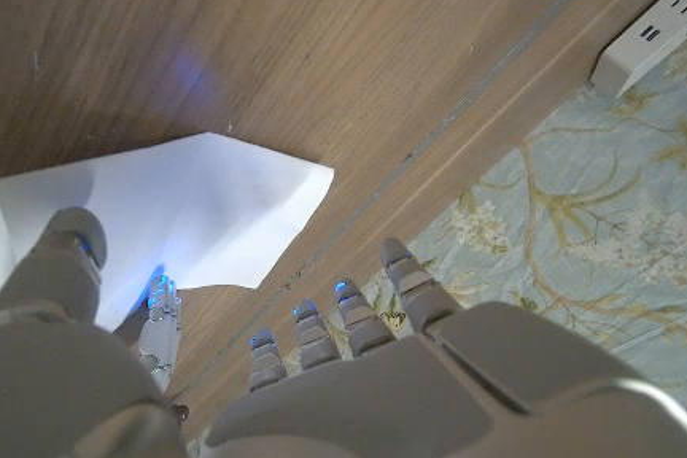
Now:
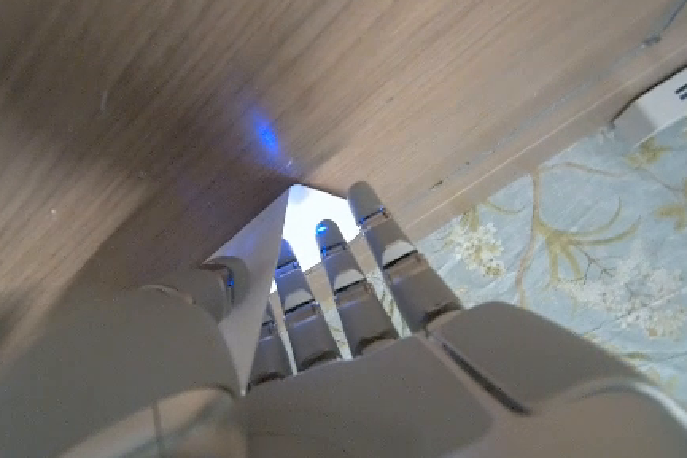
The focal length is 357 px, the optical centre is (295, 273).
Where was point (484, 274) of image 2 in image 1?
[490, 253]
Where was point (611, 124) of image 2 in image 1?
[589, 83]
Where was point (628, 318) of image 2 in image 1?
[652, 271]
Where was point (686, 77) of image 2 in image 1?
[648, 19]
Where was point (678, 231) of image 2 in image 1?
[683, 171]
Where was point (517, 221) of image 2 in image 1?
[514, 195]
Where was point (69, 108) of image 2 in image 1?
[9, 68]
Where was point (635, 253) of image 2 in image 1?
[643, 203]
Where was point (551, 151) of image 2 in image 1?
[531, 119]
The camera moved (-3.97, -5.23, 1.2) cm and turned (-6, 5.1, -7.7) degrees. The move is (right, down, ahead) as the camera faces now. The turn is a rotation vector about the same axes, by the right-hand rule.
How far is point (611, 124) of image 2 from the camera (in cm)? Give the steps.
In image 1: (589, 83)
Lens distortion: small, but non-square pixels can throw off triangulation
Estimated depth ~ 49.7 cm
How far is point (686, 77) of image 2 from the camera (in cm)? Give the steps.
In image 1: (648, 19)
Lens distortion: small, but non-square pixels can throw off triangulation
Estimated depth ~ 40.5 cm
